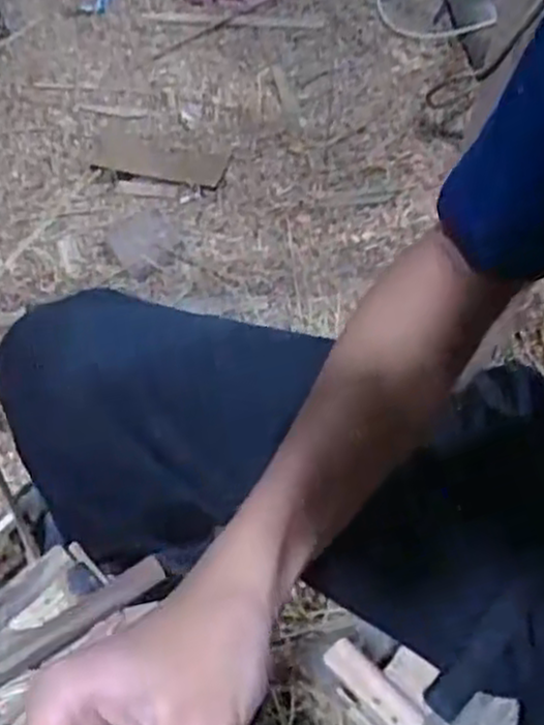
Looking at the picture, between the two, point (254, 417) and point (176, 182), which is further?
point (176, 182)

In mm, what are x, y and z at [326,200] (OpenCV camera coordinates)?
(76, -229, 1127)

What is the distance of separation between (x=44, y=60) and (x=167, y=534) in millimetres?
1035

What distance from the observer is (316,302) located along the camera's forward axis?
107.6 cm

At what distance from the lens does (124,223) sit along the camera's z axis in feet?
3.70

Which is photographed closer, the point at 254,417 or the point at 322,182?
the point at 254,417

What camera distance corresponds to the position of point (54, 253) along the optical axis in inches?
43.31

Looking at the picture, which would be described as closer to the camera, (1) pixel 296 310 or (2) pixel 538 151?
(2) pixel 538 151

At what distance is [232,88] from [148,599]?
0.92m

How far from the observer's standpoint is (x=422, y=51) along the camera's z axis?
1239mm

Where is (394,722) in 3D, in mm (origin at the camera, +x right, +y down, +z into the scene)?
(89, 261, 570)

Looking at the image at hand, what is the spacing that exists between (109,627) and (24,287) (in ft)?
2.18

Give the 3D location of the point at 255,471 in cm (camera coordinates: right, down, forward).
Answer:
(-1.2, 7.9, 57.4)

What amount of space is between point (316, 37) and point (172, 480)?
969 millimetres

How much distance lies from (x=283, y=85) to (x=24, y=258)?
0.49 metres

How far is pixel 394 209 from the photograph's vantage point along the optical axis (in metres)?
1.11

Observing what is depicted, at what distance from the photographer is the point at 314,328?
104.8 cm

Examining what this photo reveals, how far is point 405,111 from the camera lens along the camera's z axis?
1185mm

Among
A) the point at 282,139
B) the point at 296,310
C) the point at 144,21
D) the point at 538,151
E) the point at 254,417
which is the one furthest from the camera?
the point at 144,21

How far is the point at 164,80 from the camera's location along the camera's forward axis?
1269mm

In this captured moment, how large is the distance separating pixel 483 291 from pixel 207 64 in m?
1.00

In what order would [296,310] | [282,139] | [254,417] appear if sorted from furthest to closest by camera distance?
[282,139] → [296,310] → [254,417]

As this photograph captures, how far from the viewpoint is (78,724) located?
0.26 meters
